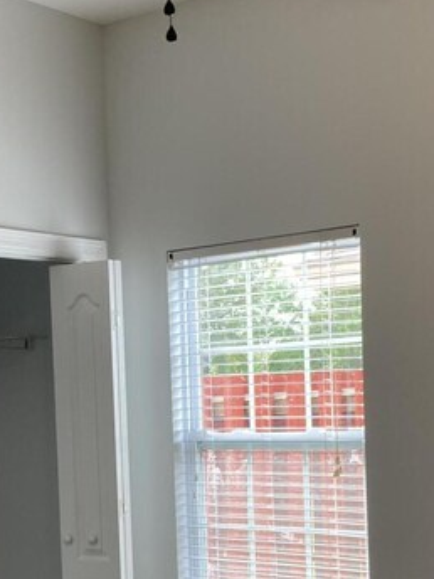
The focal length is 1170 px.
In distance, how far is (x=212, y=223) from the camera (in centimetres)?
486

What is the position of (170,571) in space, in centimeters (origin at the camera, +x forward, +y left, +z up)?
(486, 19, -120)

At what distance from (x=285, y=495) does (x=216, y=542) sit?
420 mm

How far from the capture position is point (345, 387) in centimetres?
444

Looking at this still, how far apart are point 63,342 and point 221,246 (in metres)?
0.77

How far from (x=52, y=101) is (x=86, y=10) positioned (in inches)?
16.4

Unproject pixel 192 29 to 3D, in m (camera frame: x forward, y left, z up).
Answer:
(5.01, 0.11, 1.06)

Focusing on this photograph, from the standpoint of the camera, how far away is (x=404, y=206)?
433 cm

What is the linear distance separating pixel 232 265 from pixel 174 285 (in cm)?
31

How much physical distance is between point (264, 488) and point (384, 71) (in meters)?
1.64

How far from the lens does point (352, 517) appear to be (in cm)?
436

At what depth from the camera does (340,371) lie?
445 cm

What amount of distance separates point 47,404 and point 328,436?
4.97 feet

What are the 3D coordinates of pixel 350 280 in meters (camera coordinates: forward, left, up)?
(4.47, -0.50, 0.03)

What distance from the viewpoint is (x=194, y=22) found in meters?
5.00

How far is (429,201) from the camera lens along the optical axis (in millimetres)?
4272

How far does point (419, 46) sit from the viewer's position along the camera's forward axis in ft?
14.3

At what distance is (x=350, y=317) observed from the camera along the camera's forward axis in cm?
445
